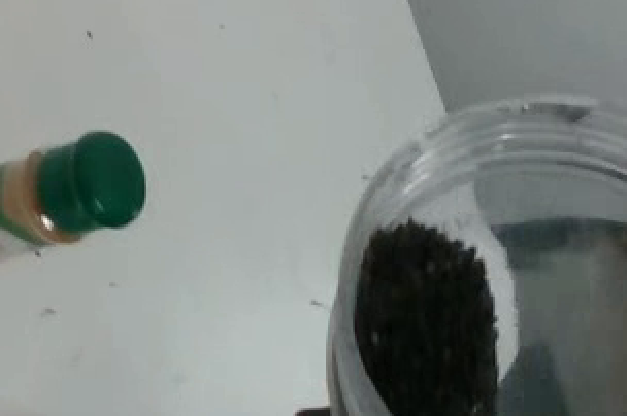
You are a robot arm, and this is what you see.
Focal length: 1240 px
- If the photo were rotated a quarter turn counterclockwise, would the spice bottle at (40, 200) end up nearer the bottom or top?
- bottom
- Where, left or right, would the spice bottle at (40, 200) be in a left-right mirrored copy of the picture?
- right
